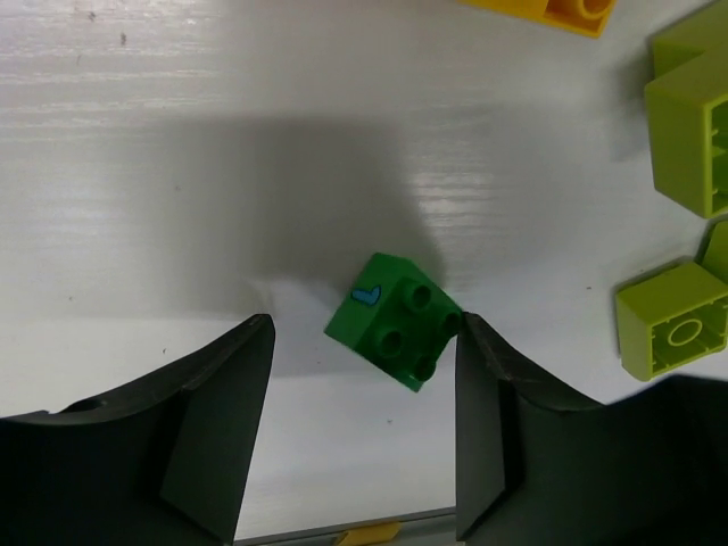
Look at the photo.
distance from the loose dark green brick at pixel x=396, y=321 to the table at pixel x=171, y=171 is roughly eight centimetres
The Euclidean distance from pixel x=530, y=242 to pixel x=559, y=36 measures six centimetres.
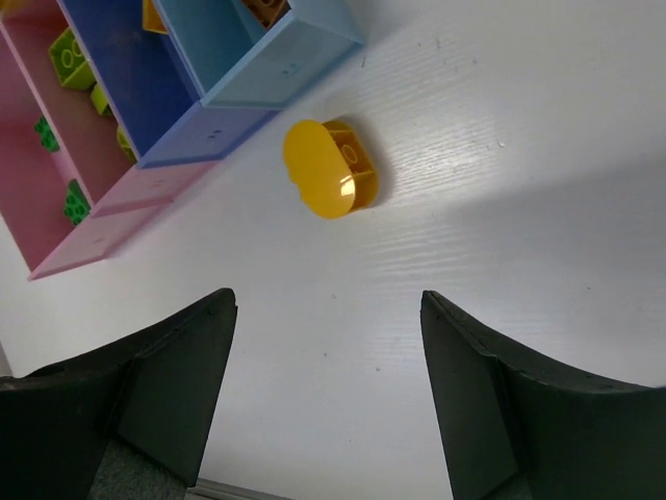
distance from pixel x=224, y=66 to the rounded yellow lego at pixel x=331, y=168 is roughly nine centimetres
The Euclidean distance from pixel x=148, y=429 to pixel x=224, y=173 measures twenty-seven centimetres.
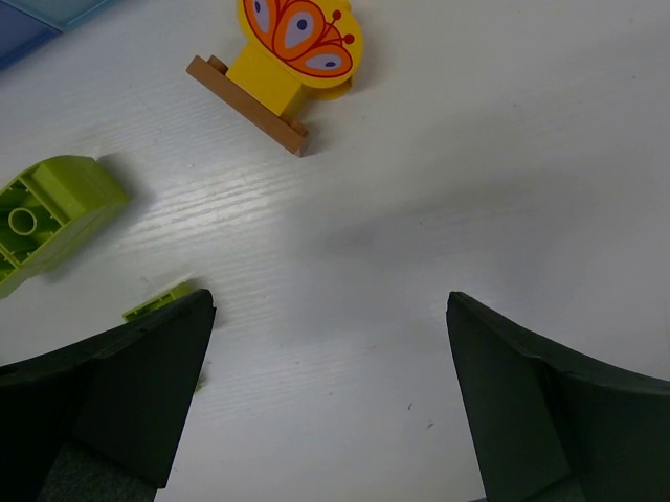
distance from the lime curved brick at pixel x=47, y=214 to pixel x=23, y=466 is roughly seventeen centimetres
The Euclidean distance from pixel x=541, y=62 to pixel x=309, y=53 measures thirteen centimetres.
